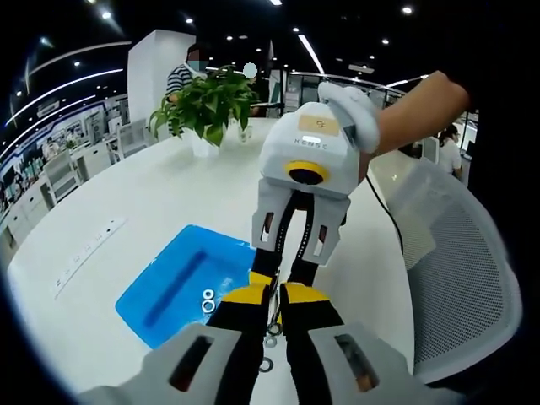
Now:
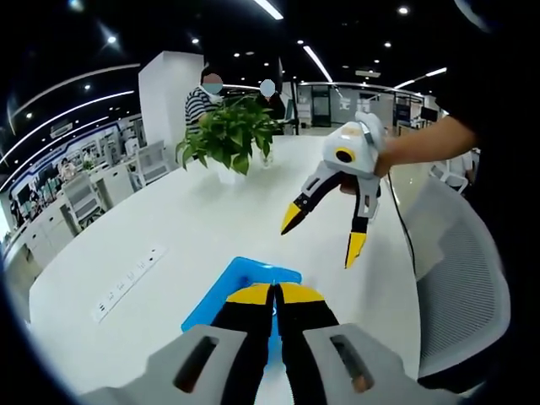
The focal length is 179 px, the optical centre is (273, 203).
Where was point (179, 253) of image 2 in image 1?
[136, 224]
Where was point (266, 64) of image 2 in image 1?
[258, 50]
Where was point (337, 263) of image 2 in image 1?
hidden
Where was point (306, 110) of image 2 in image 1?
[294, 100]
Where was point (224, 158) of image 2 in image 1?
[196, 125]
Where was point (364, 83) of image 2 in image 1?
[356, 78]
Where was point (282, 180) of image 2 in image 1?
[258, 156]
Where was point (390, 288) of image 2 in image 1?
[377, 276]
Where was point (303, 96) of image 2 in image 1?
[292, 86]
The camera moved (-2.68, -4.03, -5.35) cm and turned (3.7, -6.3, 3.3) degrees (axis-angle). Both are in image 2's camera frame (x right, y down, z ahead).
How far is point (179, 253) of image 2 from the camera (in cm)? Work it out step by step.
Match in image 1: (136, 224)
Lens distortion: too large to triangulate
Depth ≈ 38.2 cm
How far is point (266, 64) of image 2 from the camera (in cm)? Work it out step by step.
Match in image 1: (258, 50)
Lens distortion: too large to triangulate
Depth ≈ 373.4 cm
